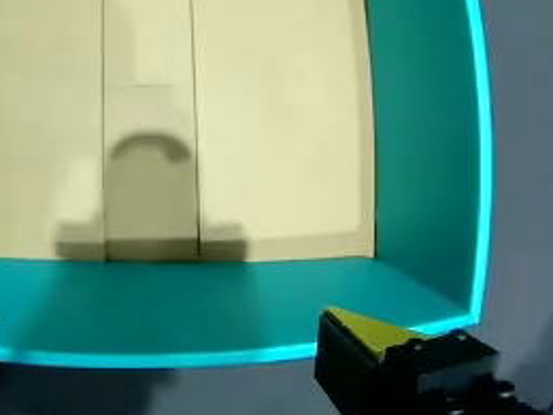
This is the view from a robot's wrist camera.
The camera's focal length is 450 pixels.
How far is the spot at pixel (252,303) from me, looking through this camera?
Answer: 10.4 inches.
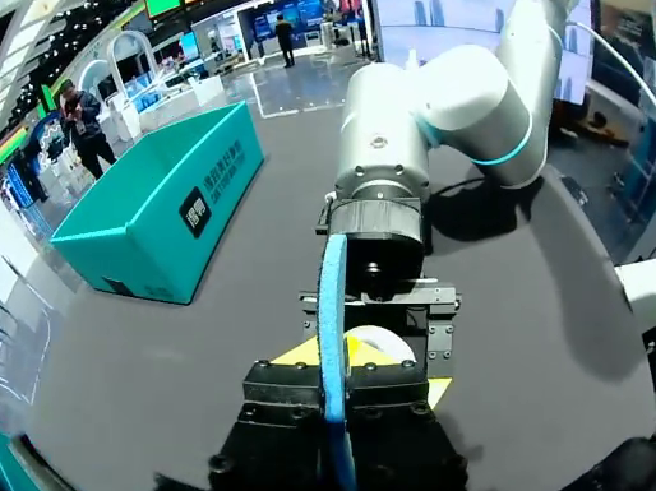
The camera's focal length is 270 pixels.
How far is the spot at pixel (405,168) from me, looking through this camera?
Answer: 8.7 inches.
